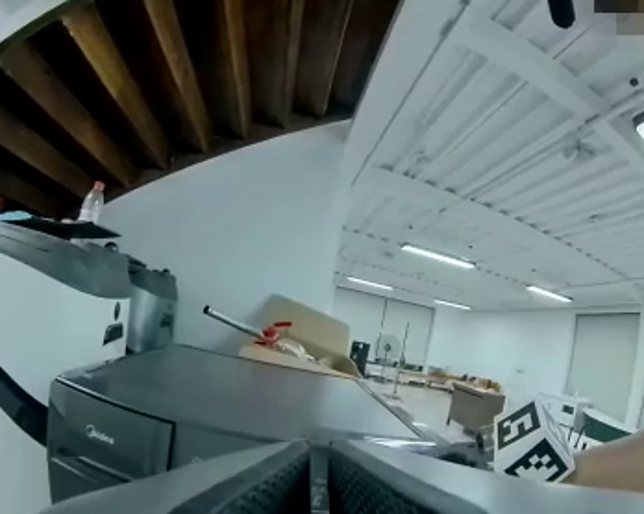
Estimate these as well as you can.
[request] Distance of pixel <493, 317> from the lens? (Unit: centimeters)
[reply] 501.7
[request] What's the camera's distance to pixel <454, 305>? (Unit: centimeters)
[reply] 502.1
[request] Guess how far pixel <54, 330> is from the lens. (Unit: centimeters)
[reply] 44.0
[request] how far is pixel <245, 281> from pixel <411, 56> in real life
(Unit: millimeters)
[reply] 1585
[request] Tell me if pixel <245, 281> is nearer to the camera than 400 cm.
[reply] yes
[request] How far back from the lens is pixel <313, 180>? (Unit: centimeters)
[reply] 191.7
